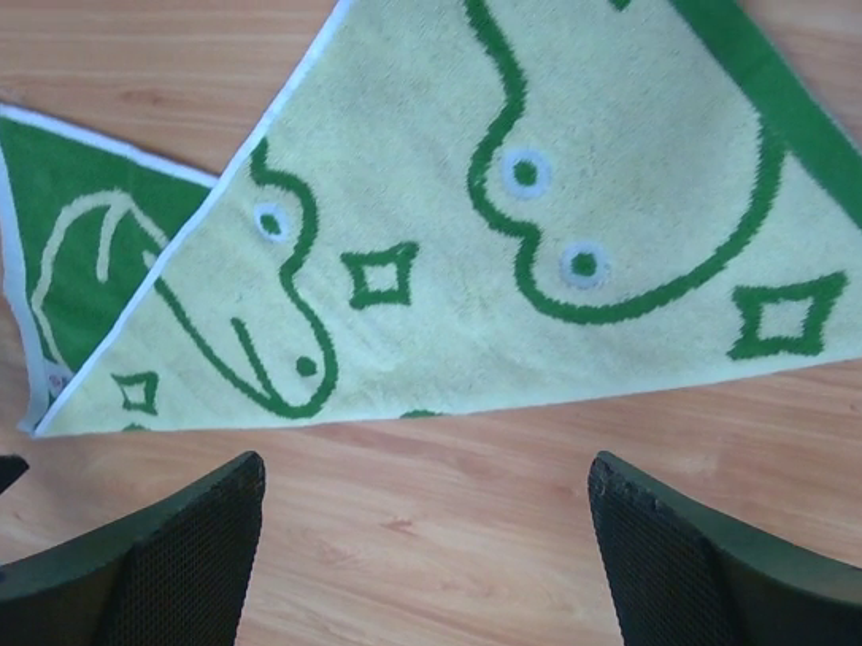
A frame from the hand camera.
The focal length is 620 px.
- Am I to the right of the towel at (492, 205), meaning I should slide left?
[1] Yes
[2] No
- 2
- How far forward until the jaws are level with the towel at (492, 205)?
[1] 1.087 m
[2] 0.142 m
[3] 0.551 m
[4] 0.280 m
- 2
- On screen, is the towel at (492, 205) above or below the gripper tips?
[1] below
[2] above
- 2
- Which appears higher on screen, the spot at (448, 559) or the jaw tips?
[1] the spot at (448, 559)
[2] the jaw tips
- 2
